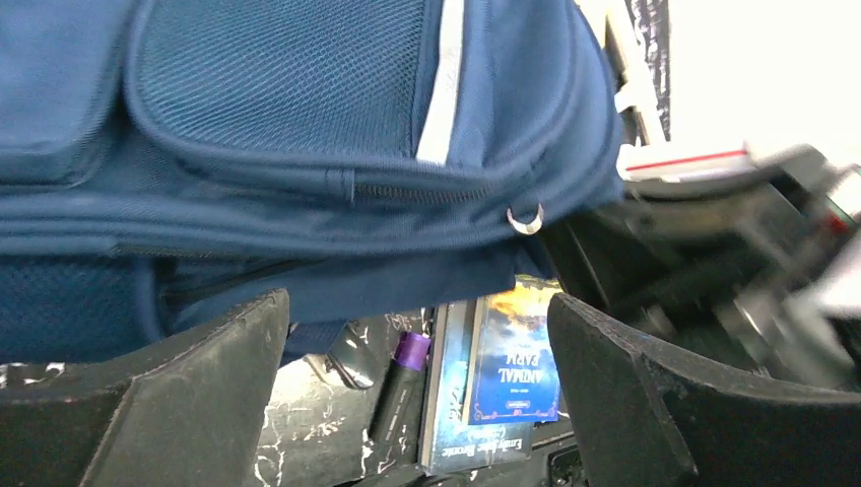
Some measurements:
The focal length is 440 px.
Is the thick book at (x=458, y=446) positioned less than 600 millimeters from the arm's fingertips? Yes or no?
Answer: yes
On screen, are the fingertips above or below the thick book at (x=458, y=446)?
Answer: above
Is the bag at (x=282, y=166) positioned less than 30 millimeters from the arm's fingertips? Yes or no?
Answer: no
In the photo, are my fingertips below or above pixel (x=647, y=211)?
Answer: below
